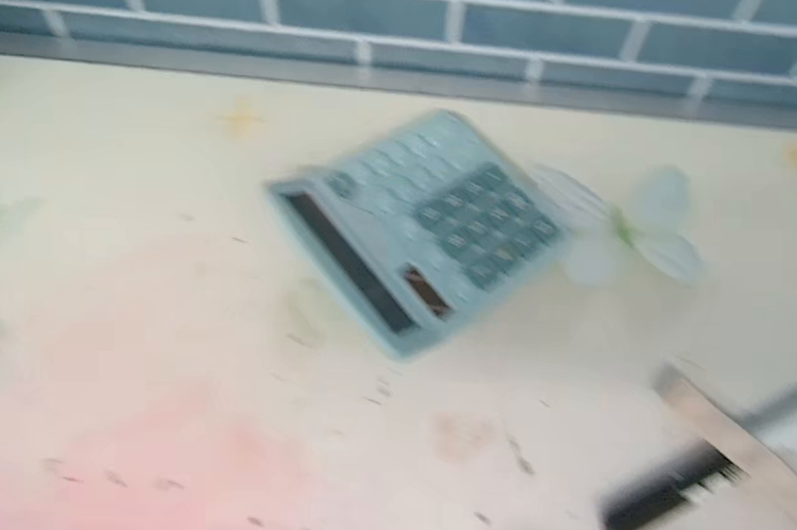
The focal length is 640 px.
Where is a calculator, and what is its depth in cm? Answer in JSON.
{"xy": [421, 224], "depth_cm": 36.8}
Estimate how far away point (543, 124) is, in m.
0.45
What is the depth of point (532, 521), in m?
0.32
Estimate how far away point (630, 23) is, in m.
0.44
